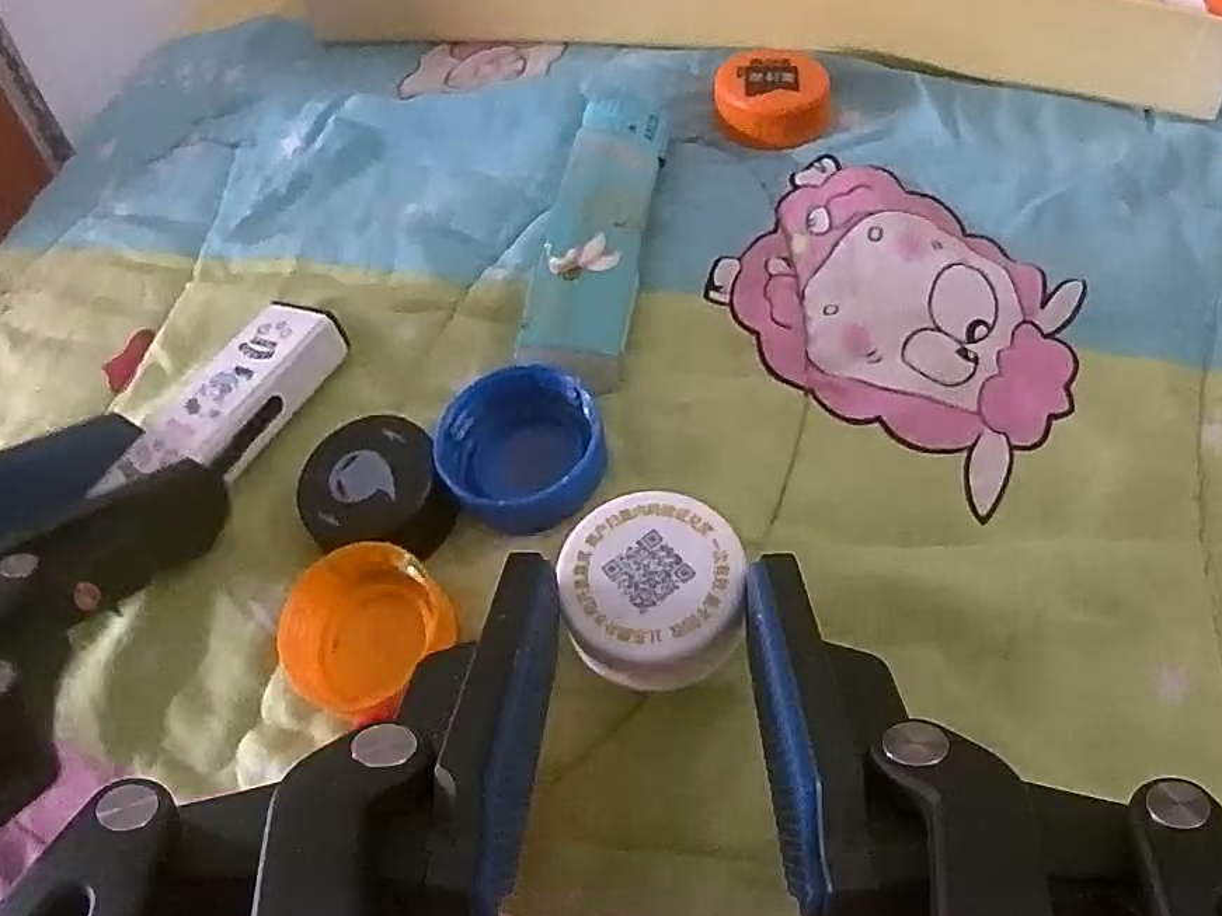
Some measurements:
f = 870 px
Of the statements the orange lid is nearer or the QR code is nearer, regarding closeness to the lens, which one is an error?
=> The orange lid is nearer.
When painting this scene from back to front, would the orange lid be painted before the QR code?
=> Yes.
